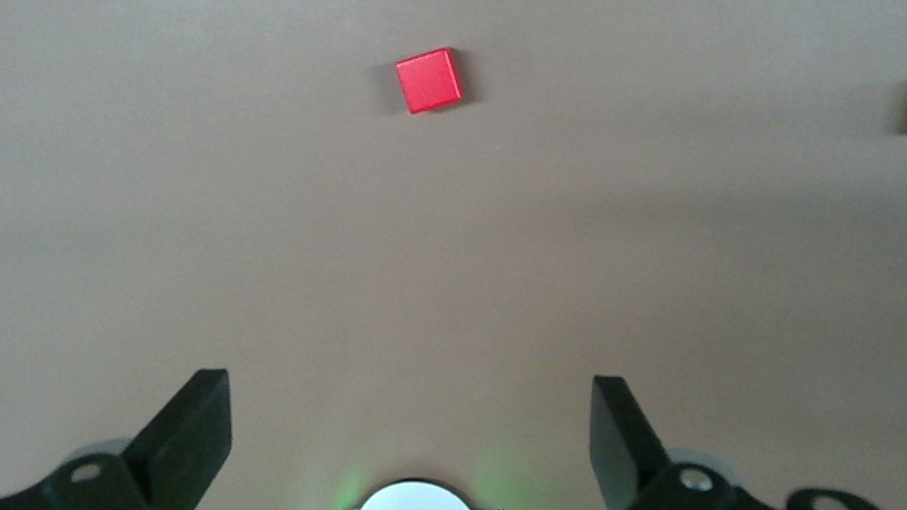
The red block lies roughly 43 centimeters from the fingertips.
